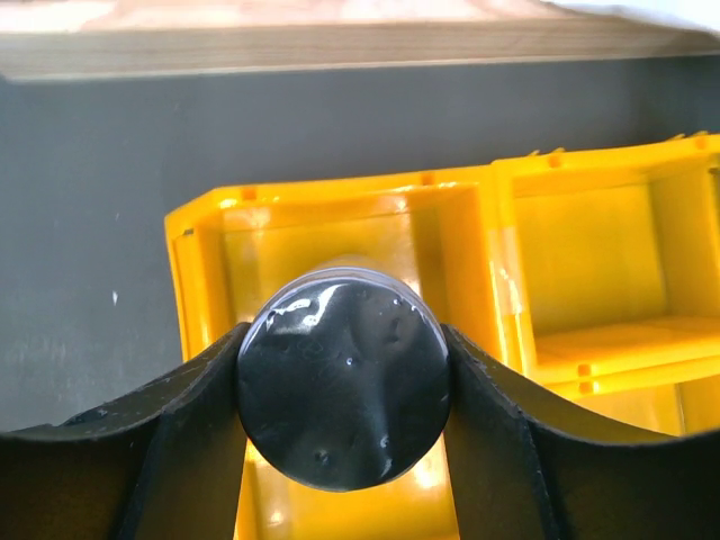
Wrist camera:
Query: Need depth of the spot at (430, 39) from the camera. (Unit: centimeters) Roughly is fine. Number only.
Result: 27
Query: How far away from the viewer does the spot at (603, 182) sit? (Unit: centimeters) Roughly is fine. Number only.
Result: 29
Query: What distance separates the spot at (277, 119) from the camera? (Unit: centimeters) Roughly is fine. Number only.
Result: 29
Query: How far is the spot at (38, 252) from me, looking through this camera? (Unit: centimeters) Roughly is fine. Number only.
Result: 27
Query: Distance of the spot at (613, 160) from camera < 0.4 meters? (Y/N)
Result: Y.
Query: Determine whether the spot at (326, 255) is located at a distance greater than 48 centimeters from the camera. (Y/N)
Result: N.
